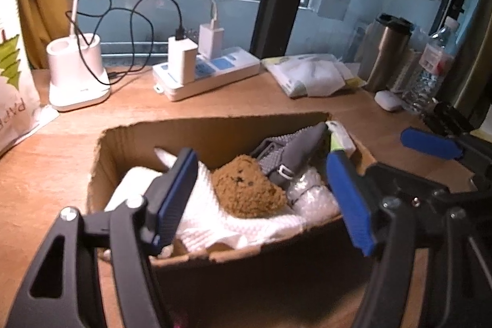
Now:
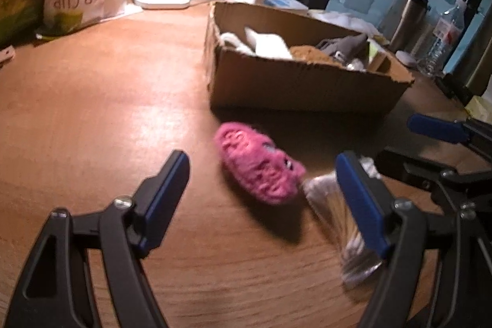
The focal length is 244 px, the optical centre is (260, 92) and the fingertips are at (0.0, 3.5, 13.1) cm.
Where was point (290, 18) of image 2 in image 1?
[215, 124]
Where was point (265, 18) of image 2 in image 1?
[176, 133]
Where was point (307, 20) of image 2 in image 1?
[239, 121]
